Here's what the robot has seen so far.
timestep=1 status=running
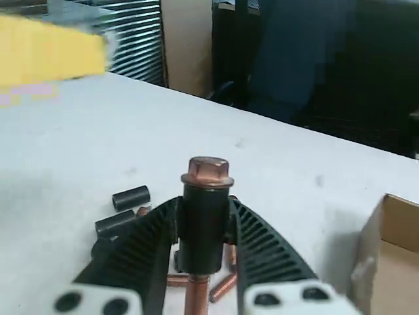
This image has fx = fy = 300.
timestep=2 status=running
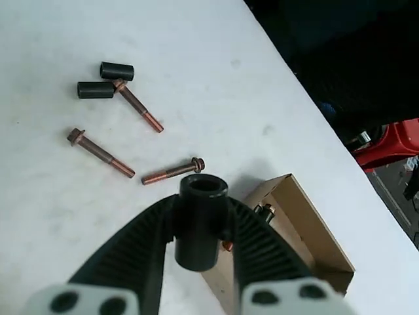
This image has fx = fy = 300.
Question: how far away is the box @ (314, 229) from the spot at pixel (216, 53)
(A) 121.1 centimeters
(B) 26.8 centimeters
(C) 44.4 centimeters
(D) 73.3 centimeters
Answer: (B) 26.8 centimeters

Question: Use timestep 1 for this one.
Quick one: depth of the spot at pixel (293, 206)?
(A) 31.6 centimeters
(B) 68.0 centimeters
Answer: (A) 31.6 centimeters

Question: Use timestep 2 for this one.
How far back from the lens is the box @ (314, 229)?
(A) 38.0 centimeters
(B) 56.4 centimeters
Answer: (A) 38.0 centimeters

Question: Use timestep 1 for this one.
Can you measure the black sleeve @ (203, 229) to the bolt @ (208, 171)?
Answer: 2.4 centimeters

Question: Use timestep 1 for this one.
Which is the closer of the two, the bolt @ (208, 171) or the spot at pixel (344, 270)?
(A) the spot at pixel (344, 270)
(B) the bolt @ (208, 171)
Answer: (B) the bolt @ (208, 171)

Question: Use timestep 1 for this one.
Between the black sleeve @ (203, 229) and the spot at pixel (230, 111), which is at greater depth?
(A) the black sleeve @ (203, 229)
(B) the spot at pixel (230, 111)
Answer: (B) the spot at pixel (230, 111)

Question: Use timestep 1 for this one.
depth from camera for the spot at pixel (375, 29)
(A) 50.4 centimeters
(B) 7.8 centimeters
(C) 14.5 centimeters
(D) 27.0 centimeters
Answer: (A) 50.4 centimeters

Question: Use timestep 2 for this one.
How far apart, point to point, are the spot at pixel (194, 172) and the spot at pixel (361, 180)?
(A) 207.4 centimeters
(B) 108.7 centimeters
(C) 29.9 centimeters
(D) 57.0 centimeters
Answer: (C) 29.9 centimeters

